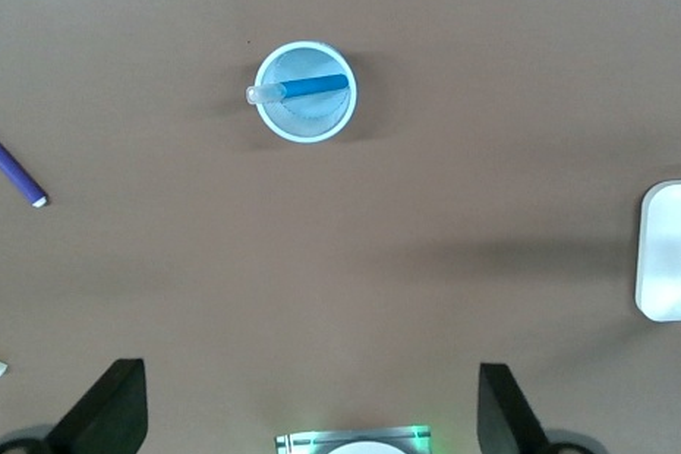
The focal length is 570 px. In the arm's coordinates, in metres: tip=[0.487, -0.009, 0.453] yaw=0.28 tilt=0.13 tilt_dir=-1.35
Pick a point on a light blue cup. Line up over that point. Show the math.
Light blue cup: at (308, 117)
Where the gripper would land: (343, 123)
Error right in the picture ≈ -0.036 m
Error up in the picture ≈ 0.009 m
Picture right, in the arm's axes = (cos(yaw), sin(yaw)) = (cos(0.28), sin(0.28)) = (0.961, 0.276)
Picture up, in the arm's axes = (-sin(yaw), cos(yaw)) = (-0.276, 0.961)
Move = error right * picture right + error up * picture up = -0.036 * (0.961, 0.276) + 0.009 * (-0.276, 0.961) = (-0.037, -0.001) m
New position = tip + move = (0.487, -0.009) + (-0.037, -0.001) = (0.450, -0.010) m
Length of the move = sqrt((-0.037)^2 + (-0.001)^2) = 0.037 m
Lined up already (within 0.02 m)? 0.037 >= 0.02, so no
